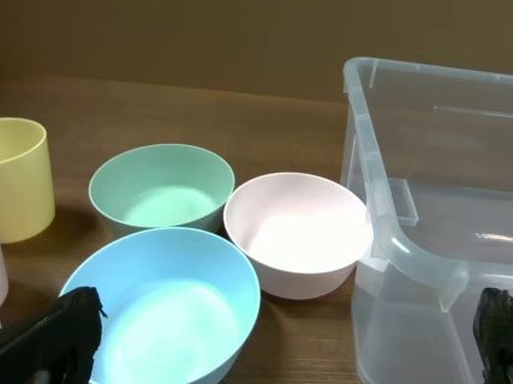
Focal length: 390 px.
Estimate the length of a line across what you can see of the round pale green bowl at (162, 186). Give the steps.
Real size: about 12.4 cm
Edges: (89, 193), (233, 184)
Size in the image = sqrt((233 - 89)^2 + (193 - 184)^2) = 144 px
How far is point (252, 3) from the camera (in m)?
0.544
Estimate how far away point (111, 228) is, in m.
0.308
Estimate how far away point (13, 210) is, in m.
0.302
